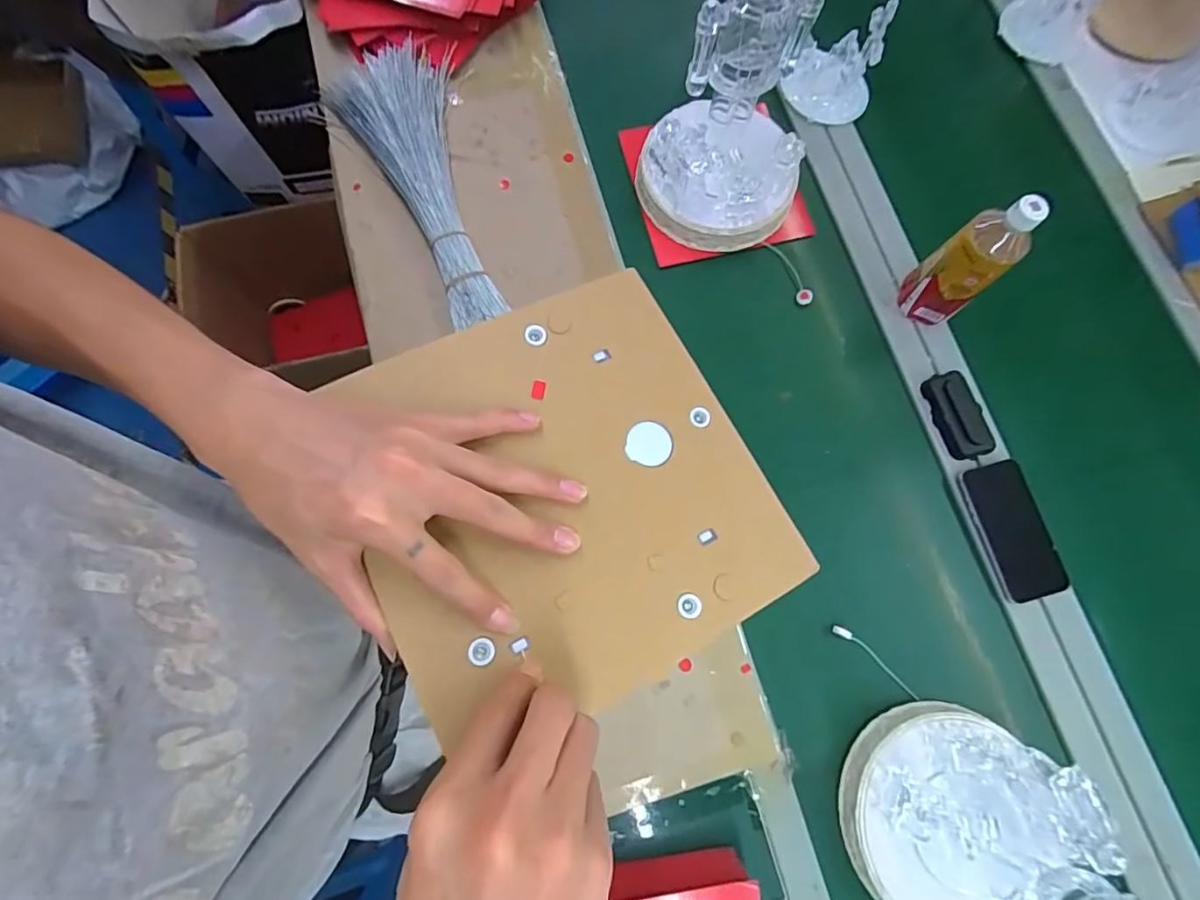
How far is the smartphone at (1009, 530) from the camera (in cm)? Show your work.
Edge pixels: (986, 465), (1042, 597)
True span parallel to the image plane ≈ 16.7 cm
Span in pixels = √((1042 − 986)² + (597 − 465)²) = 143 px
Focal length ≈ 540 px
Distance from the camera = focal length × true span / span in pixels = 540 × 16.7 / 143 = 63.1 cm
